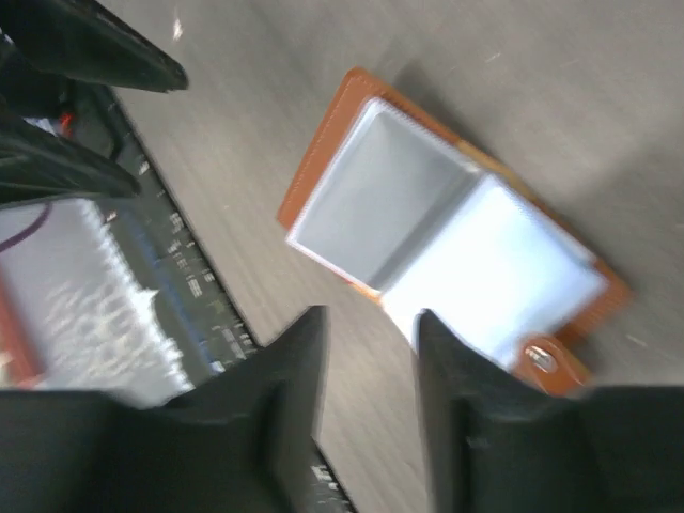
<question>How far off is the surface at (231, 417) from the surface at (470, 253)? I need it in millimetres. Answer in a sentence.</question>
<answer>The 3D distance between the surface at (470, 253) and the surface at (231, 417) comes to 175 millimetres.</answer>
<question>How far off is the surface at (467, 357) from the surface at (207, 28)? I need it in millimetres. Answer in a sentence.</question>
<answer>The 3D distance between the surface at (207, 28) and the surface at (467, 357) comes to 306 millimetres.</answer>
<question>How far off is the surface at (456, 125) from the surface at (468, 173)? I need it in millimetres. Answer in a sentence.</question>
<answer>The 3D distance between the surface at (468, 173) and the surface at (456, 125) comes to 28 millimetres.</answer>
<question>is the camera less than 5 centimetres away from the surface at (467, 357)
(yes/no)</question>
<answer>No</answer>
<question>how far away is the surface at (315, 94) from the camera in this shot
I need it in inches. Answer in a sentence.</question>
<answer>Looking through the camera, the surface at (315, 94) is about 10.7 inches away.</answer>
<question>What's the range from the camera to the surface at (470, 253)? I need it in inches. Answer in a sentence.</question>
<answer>The surface at (470, 253) sits 8.6 inches from the camera.</answer>
